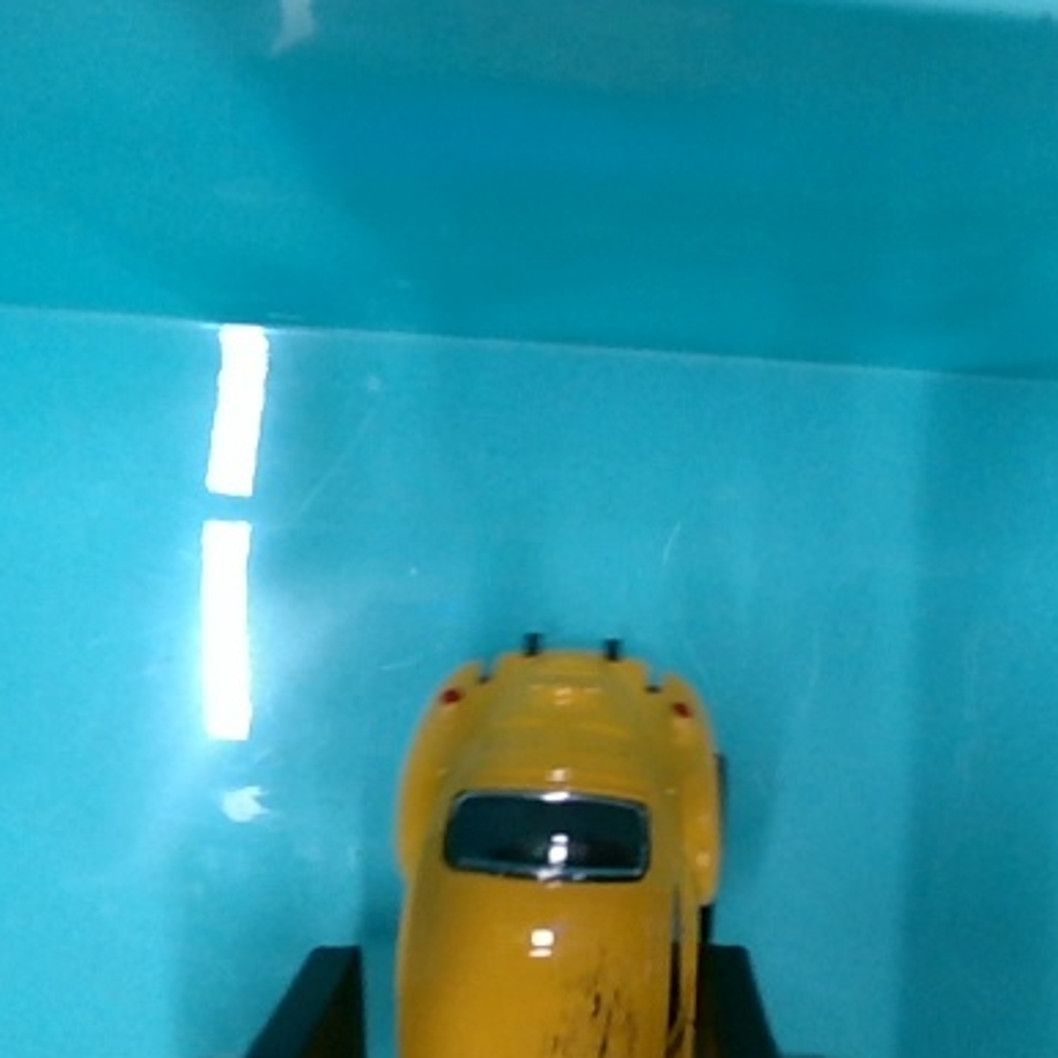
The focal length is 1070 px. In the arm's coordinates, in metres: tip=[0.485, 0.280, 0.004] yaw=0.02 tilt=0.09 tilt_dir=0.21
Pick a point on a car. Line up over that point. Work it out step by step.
Car: at (546, 892)
Spot straight below the gripper: (528, 1000)
Offset right in the picture: about 0.004 m
Offset up in the picture: about 0.027 m
Picture right, in the arm's axes = (cos(yaw), sin(yaw)) = (cos(0.02), sin(0.02)) = (1.000, 0.020)
Picture up, in the arm's axes = (-sin(yaw), cos(yaw)) = (-0.020, 1.000)
Move = offset right * picture right + offset up * picture up = 0.004 * (1.000, 0.020) + 0.027 * (-0.020, 1.000) = (0.003, 0.027) m
Target = tip + move = (0.485, 0.280) + (0.003, 0.027) = (0.488, 0.307) m
Length of the move = sqrt(0.003^2 + 0.027^2) = 0.027 m
Already lined up (within 0.02 m)? 0.027 >= 0.02, so no
